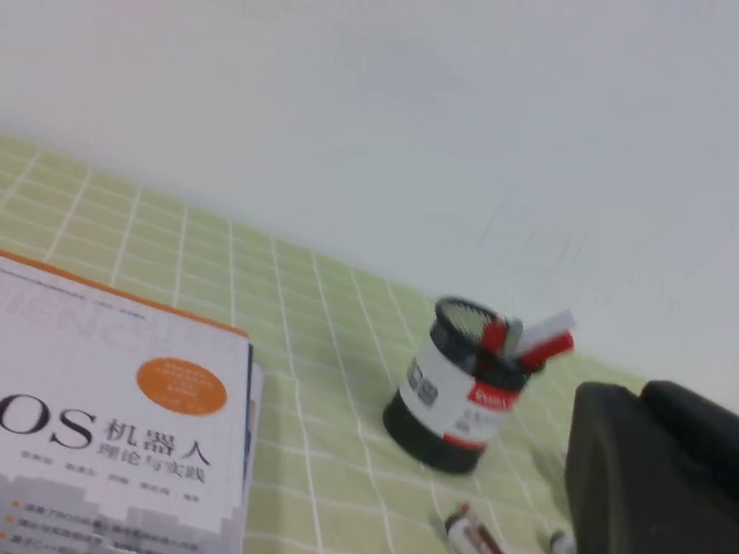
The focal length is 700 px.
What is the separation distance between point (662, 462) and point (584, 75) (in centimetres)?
73.4

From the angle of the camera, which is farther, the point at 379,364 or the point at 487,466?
the point at 379,364

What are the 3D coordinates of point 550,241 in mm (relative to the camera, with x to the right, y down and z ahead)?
(224, -53, 835)

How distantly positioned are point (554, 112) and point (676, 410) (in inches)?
28.03

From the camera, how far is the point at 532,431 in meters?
0.634

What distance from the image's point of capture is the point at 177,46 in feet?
2.238

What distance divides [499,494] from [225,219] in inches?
16.17

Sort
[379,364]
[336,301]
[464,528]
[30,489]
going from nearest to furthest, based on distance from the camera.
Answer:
[30,489], [464,528], [379,364], [336,301]

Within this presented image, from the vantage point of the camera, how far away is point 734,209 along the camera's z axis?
2.782ft

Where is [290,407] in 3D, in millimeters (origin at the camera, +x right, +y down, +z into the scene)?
(-51, 87, 500)

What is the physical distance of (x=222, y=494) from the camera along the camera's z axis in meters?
0.347

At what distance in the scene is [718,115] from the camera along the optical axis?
79.1cm

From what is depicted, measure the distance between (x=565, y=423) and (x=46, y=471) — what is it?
1.632 ft

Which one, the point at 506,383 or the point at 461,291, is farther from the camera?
the point at 461,291

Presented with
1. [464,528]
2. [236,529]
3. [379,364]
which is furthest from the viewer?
[379,364]

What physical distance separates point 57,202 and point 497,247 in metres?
0.477

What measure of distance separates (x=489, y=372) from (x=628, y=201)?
443 mm

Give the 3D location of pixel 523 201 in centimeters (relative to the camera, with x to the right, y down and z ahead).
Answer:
(18.6, -9.8, 80.7)

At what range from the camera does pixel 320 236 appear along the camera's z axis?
0.792m

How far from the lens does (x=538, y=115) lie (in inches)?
30.02

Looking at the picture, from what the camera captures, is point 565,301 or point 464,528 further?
point 565,301

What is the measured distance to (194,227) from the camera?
27.63 inches

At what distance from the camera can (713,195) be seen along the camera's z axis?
2.742ft
